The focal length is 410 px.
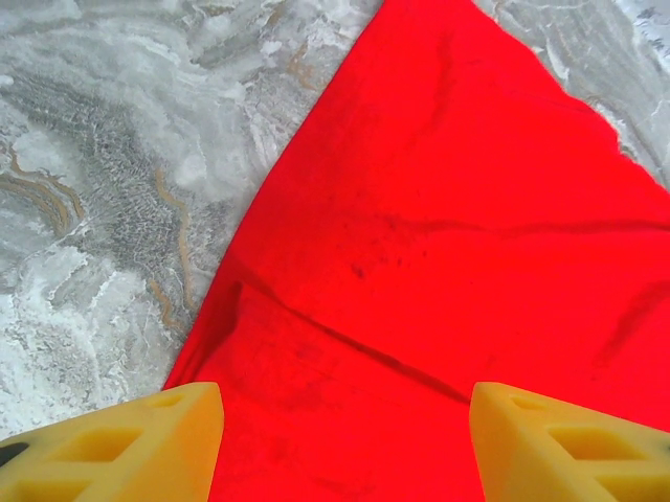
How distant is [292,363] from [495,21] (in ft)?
0.825

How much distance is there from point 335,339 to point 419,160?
4.17 inches

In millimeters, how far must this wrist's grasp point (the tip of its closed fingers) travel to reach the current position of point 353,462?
105

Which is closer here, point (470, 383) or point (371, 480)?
point (371, 480)

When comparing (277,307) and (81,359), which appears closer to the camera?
(81,359)

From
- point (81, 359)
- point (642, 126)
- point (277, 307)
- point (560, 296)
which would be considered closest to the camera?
point (81, 359)

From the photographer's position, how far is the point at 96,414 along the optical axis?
0.074 metres

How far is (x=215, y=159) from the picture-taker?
179 millimetres

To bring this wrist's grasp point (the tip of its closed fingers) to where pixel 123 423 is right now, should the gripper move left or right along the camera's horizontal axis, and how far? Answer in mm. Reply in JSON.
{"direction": "left", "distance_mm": 40}

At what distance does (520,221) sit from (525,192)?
1.9 cm

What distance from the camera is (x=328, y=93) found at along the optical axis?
207mm

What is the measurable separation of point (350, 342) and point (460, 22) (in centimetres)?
20.4

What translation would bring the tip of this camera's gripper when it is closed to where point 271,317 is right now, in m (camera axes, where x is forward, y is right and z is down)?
(0.086, -0.031, -0.006)

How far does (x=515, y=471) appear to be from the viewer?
7.1 centimetres

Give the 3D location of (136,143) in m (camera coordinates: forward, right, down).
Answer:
(0.167, -0.083, -0.044)

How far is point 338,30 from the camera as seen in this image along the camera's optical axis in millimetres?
216

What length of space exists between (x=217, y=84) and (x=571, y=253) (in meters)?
0.229

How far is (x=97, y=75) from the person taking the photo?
0.165m

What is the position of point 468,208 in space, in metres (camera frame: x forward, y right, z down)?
(0.231, 0.072, -0.024)

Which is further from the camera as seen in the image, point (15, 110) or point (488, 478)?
point (15, 110)

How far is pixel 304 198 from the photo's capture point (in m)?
0.193

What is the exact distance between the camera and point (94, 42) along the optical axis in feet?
0.544

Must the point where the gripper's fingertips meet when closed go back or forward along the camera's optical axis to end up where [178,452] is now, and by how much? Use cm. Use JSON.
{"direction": "back", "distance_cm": 2.1}

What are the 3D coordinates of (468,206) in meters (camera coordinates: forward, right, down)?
(0.231, 0.072, -0.025)

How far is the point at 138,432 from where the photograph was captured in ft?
0.230

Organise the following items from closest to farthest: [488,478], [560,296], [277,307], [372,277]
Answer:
1. [488,478]
2. [277,307]
3. [372,277]
4. [560,296]

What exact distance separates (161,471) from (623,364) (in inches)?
11.54
